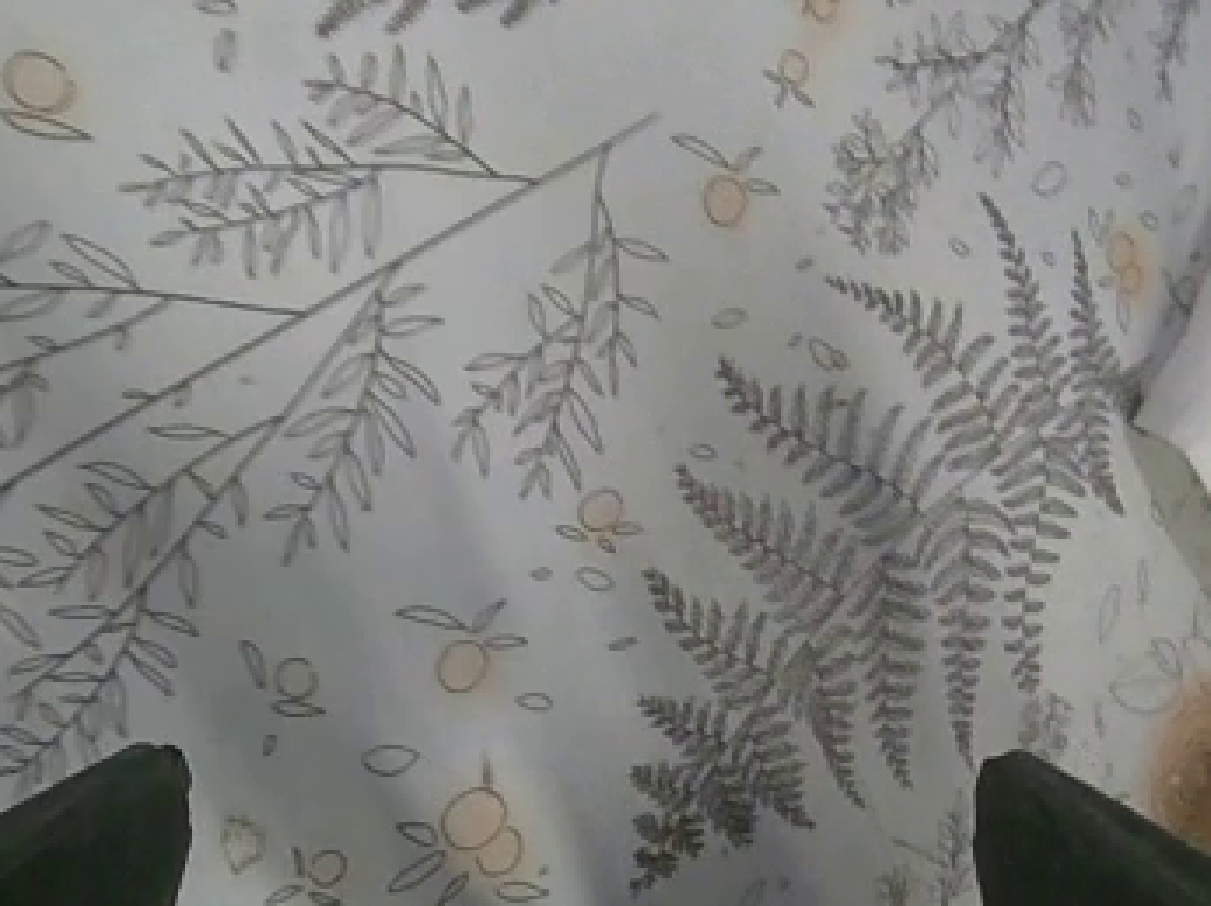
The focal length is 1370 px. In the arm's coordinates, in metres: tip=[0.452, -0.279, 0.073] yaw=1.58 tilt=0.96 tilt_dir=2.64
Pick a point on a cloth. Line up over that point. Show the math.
Cloth: at (547, 439)
Where the gripper would land: (349, 701)
Error right in the picture ≈ 0.032 m
Error up in the picture ≈ 0.038 m
Picture right, in the arm's axes = (cos(yaw), sin(yaw)) = (cos(1.58), sin(1.58)) = (-0.009, 1.000)
Picture up, in the arm's axes = (-sin(yaw), cos(yaw)) = (-1.000, -0.009)
Move = error right × picture right + error up × picture up = 0.032 × (-0.009, 1.000) + 0.038 × (-1.000, -0.009) = (-0.038, 0.032) m
Goal = tip + move = (0.452, -0.279) + (-0.038, 0.032) = (0.414, -0.247) m
Distance to move = √((-0.038)² + 0.032²) = 0.050 m
Already lined up (within 0.02 m)? 0.050 ≥ 0.02, so no
